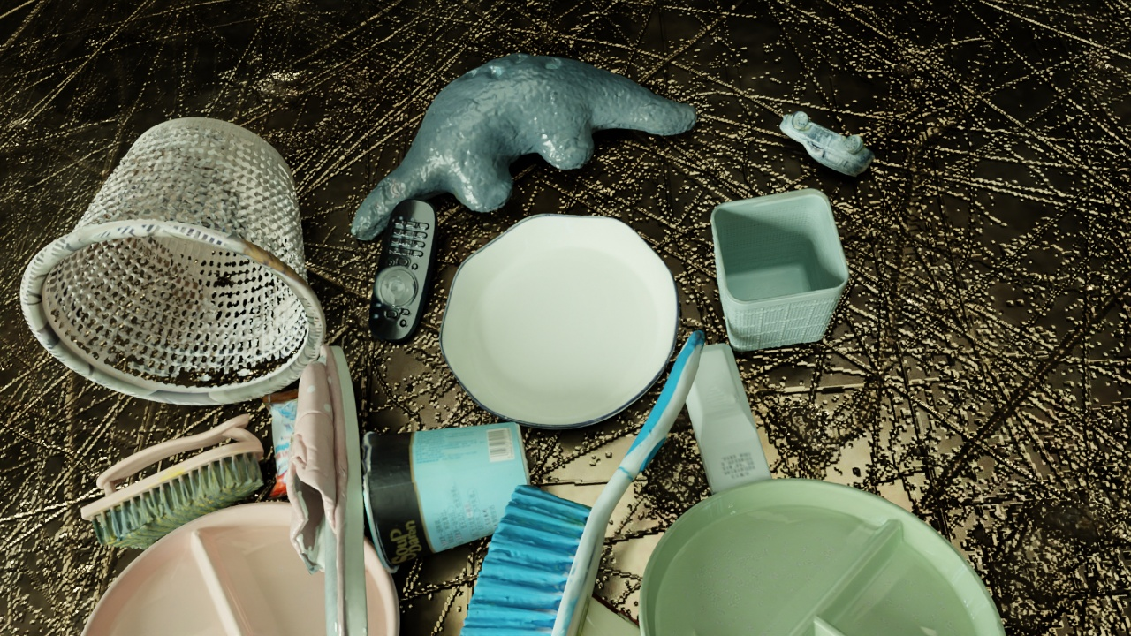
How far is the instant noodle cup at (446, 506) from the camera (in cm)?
63.3
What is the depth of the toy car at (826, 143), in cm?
74.5
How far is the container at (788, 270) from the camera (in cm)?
65.5
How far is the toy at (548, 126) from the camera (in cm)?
78.9
